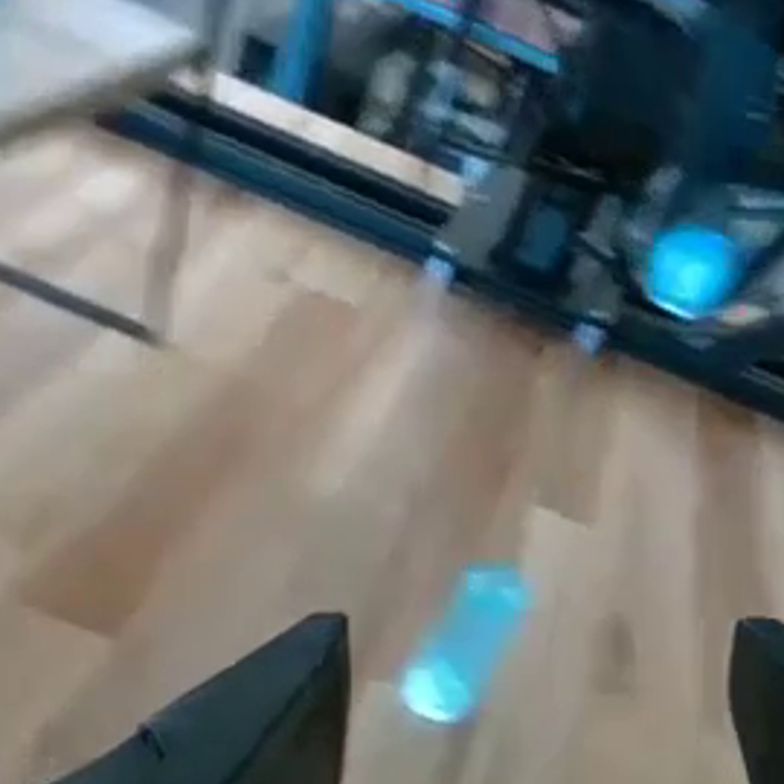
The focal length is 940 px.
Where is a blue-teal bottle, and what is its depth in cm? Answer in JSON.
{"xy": [451, 666], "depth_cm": 33.1}
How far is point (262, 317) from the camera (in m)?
0.508
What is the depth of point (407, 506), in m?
0.430
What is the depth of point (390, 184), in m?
0.657
